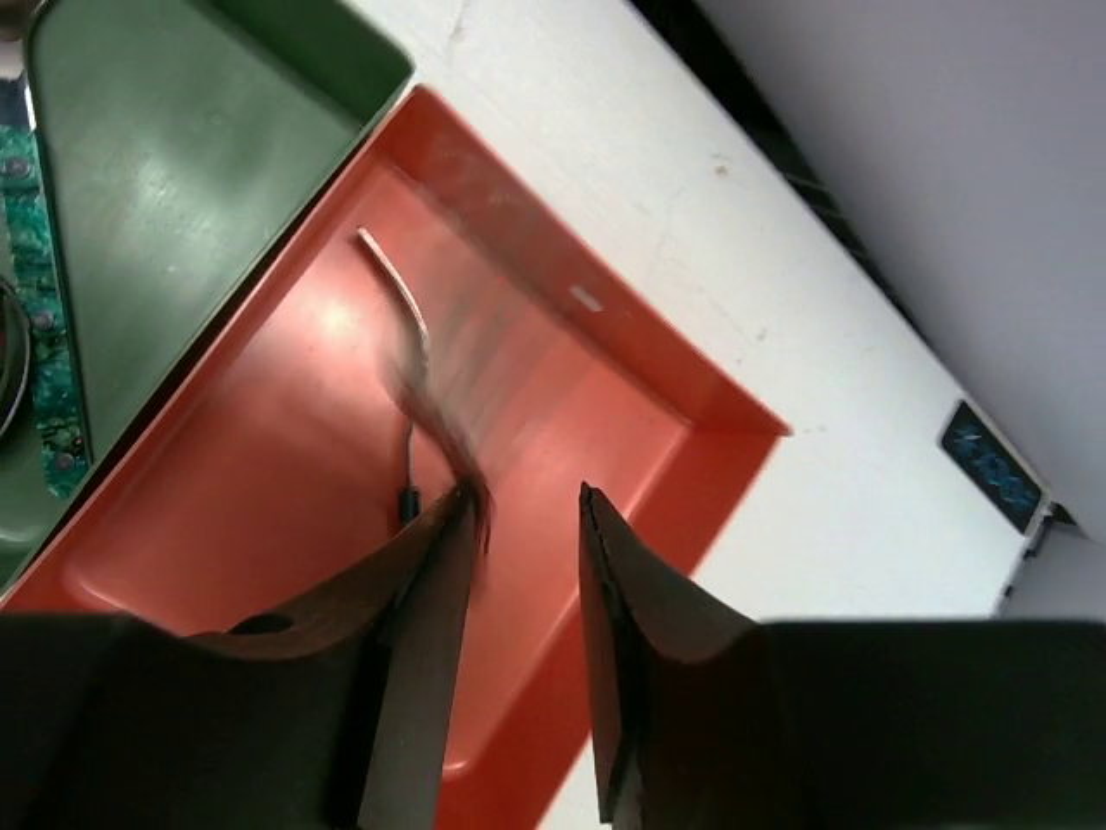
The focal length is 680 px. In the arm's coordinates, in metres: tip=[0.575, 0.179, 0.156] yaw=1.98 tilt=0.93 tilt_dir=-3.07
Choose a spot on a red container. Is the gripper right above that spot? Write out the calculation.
Red container: at (571, 294)
Spot straight below the gripper: (404, 458)
Error right in the picture ≈ 0.060 m
Error up in the picture ≈ 0.065 m
Picture right, in the arm's axes = (cos(yaw), sin(yaw)) = (cos(1.98), sin(1.98)) = (-0.398, 0.917)
Picture up, in the arm's axes = (-sin(yaw), cos(yaw)) = (-0.917, -0.398)
Move = error right * picture right + error up * picture up = 0.060 * (-0.398, 0.917) + 0.065 * (-0.917, -0.398) = (-0.083, 0.029) m
New position = tip + move = (0.575, 0.179) + (-0.083, 0.029) = (0.492, 0.208) m
Distance to move = sqrt((-0.083)^2 + 0.029^2) = 0.088 m
Lined up (within 0.02 m)? 0.088 >= 0.02, so no
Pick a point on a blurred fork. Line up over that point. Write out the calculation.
Blurred fork: at (417, 370)
Spot straight below the gripper: (404, 458)
Error right in the picture ≈ 0.005 m
Error up in the picture ≈ 0.035 m
Picture right, in the arm's axes = (cos(yaw), sin(yaw)) = (cos(1.98), sin(1.98)) = (-0.398, 0.917)
Picture up, in the arm's axes = (-sin(yaw), cos(yaw)) = (-0.917, -0.398)
Move = error right * picture right + error up * picture up = 0.005 * (-0.398, 0.917) + 0.035 * (-0.917, -0.398) = (-0.034, -0.009) m
New position = tip + move = (0.575, 0.179) + (-0.034, -0.009) = (0.541, 0.170) m
Distance to move = sqrt((-0.034)^2 + (-0.009)^2) = 0.035 m
Lined up already (within 0.02 m)? 0.035 >= 0.02, so no
